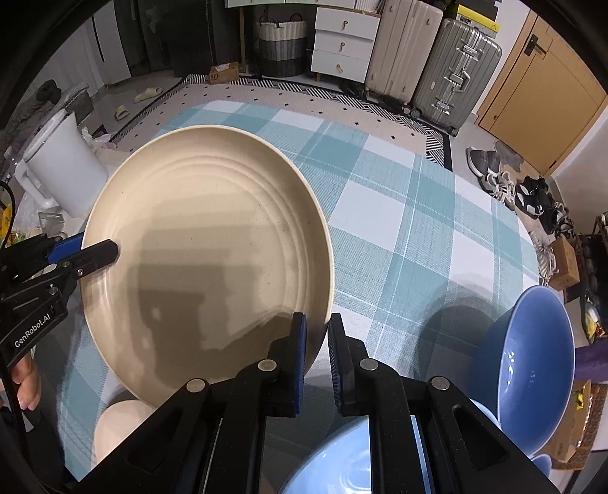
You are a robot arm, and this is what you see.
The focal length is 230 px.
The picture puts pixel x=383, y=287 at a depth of 9 inches.
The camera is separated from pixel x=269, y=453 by 6 inches.
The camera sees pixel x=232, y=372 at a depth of 5 inches.
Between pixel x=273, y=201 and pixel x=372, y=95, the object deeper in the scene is pixel x=372, y=95.
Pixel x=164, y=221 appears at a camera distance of 5 inches.
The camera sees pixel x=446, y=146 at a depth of 47 inches.
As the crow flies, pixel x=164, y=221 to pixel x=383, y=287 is 8 inches.
